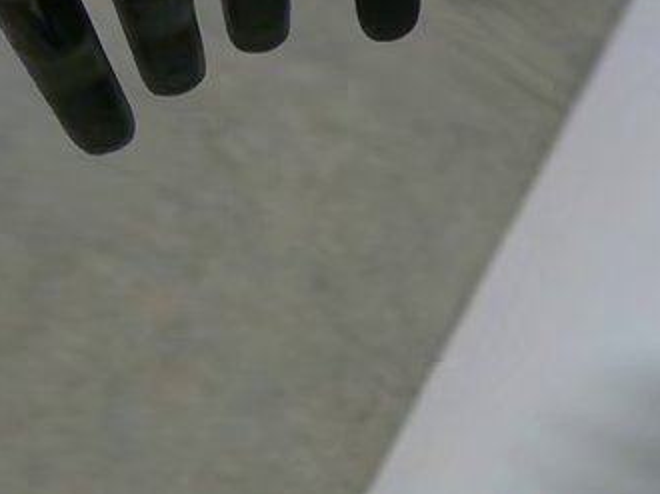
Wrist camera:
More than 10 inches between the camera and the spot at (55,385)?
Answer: yes
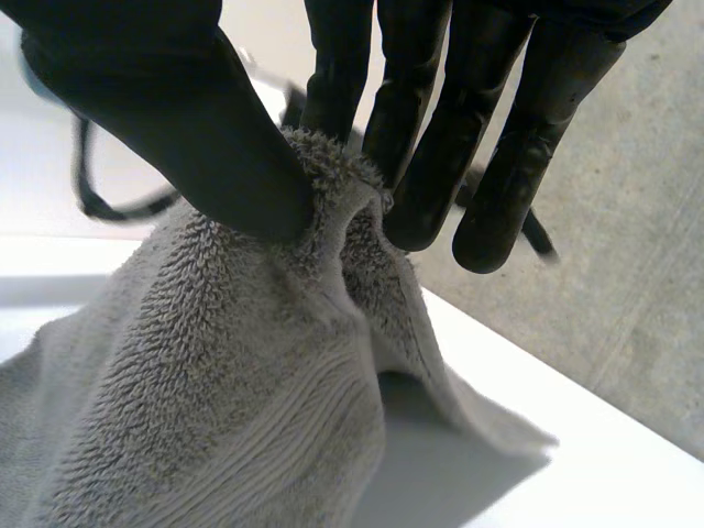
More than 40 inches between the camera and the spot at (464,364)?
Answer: no
